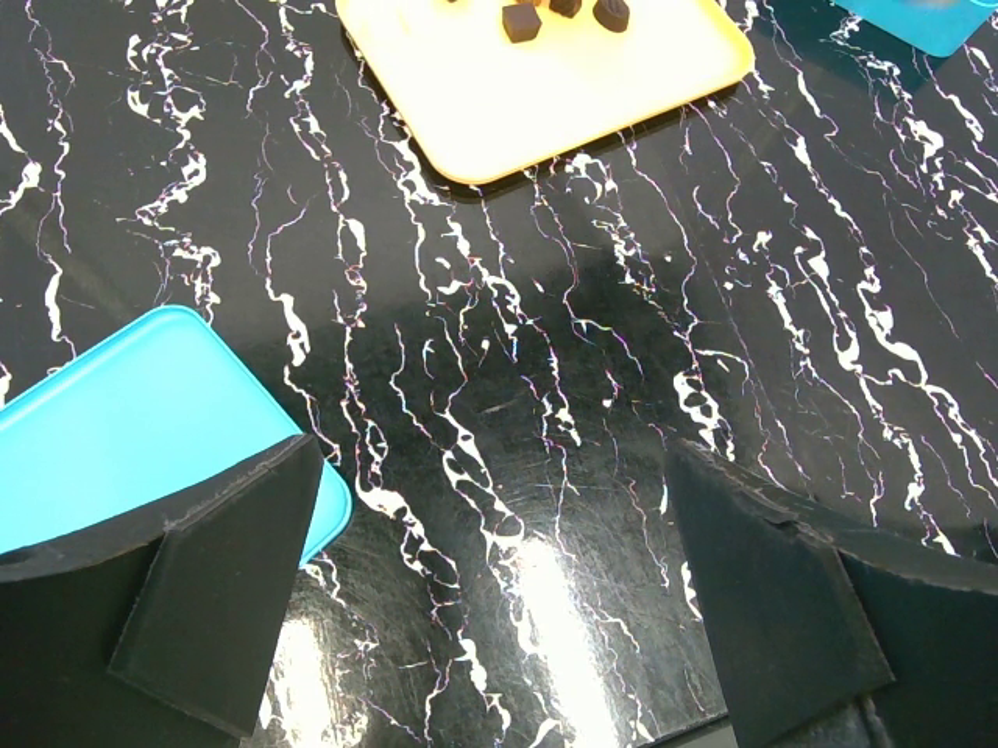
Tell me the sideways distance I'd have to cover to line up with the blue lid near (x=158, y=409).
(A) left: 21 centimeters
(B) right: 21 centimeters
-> A
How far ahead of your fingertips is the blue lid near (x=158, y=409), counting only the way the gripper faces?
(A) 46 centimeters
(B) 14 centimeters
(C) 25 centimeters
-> B
